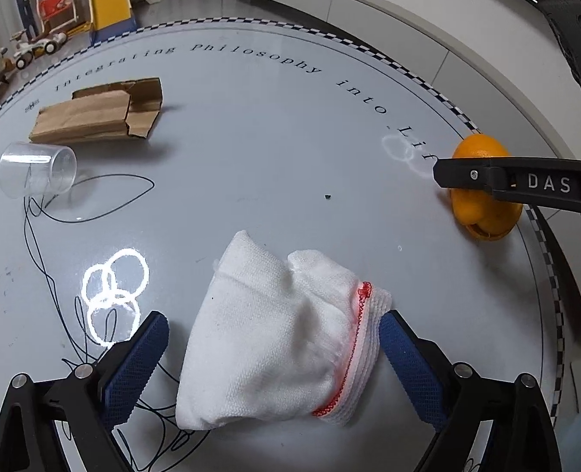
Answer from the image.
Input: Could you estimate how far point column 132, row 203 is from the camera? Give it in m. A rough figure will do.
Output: It's about 0.13 m away.
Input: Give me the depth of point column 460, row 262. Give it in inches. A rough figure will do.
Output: It's roughly 6 in from the lens.
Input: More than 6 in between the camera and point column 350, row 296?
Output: No
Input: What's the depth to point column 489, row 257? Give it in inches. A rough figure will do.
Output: Estimated at 6 in.
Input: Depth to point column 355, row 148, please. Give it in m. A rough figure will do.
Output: Close to 0.18 m.
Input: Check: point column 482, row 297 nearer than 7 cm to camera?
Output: No
